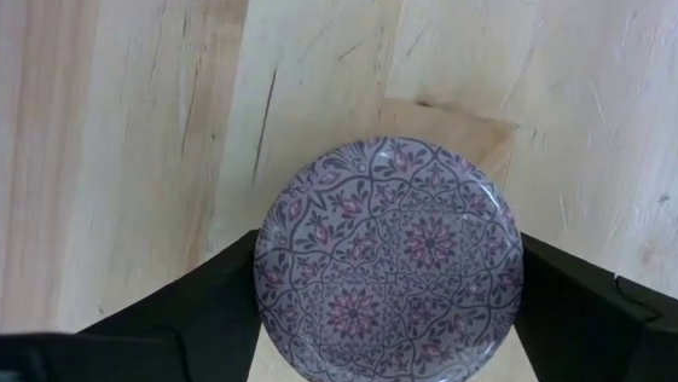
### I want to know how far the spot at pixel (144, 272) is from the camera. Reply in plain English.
The camera is 0.129 metres from the spot at pixel (144, 272).

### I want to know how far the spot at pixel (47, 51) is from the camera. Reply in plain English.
The camera is 0.122 metres from the spot at pixel (47, 51).

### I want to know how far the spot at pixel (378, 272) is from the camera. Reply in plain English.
The camera is 0.086 metres from the spot at pixel (378, 272).

